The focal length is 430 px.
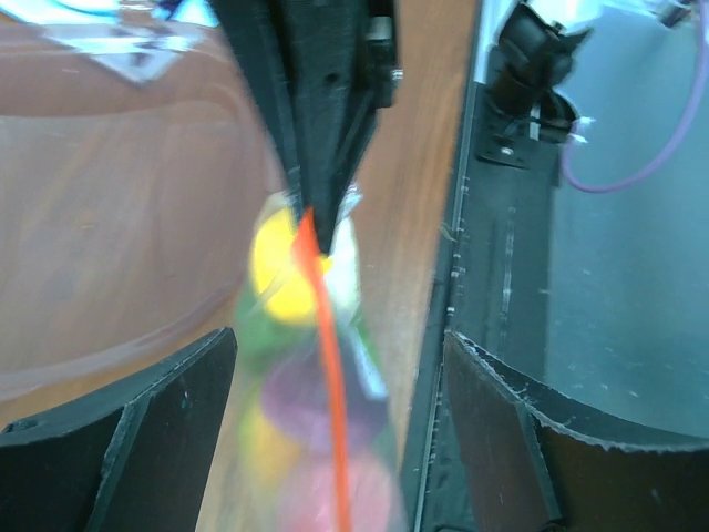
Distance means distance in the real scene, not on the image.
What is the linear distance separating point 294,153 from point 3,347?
395 mm

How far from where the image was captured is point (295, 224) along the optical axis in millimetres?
201

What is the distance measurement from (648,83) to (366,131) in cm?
62.8

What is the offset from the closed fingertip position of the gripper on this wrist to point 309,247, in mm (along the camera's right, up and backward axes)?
(-16, 35, -54)

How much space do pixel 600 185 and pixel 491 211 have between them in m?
0.16

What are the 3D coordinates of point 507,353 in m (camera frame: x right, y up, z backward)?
(0.156, -0.089, -0.458)

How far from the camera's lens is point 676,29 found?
0.68 m

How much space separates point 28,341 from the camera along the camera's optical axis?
1.325 feet

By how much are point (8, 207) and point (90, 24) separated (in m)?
0.26

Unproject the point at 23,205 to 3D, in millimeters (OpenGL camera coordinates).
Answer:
(-355, 67, -449)

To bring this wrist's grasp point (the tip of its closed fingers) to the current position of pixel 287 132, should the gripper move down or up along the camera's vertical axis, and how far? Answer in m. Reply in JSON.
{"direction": "up", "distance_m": 0.080}

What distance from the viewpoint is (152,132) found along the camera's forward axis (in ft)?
1.64

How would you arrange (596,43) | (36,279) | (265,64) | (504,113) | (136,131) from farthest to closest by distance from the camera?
(596,43)
(504,113)
(136,131)
(36,279)
(265,64)

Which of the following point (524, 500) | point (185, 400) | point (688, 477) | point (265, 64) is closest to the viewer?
point (688, 477)

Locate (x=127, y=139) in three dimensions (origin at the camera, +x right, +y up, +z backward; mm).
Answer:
(-269, 150, -493)

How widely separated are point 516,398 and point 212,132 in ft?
1.67

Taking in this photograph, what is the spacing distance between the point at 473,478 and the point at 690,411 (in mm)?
484

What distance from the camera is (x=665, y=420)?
45.1cm

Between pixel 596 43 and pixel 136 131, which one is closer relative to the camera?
pixel 136 131

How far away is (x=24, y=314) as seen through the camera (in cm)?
41.2

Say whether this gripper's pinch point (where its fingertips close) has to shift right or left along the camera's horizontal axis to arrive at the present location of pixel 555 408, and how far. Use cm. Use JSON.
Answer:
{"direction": "right", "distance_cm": 4.6}

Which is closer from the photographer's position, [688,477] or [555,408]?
[688,477]

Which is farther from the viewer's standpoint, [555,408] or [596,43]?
[596,43]

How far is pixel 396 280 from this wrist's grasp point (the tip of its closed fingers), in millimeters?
331

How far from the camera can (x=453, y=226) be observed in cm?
51.0

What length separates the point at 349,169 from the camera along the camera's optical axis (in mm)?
214

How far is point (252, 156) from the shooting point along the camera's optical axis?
0.51 meters
